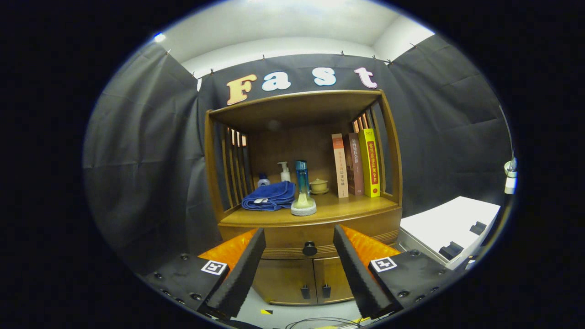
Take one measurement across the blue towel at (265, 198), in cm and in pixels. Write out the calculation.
Actual span ~ 20.0 cm
Edges: (241, 203), (294, 193)
Span in pixels = sqrt((294 - 241)**2 + (203 - 193)**2) = 54 px
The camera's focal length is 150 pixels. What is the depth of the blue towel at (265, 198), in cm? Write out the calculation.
Depth = focal length * actual span / span in pixels = 150 * 20.0 / 54 = 55.6 cm
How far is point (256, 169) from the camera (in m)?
0.763
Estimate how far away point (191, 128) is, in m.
1.022
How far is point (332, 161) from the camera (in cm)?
73.3
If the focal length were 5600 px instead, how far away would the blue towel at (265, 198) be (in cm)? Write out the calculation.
Depth = focal length * actual span / span in pixels = 5600 * 20.0 / 54 = 2074.1 cm
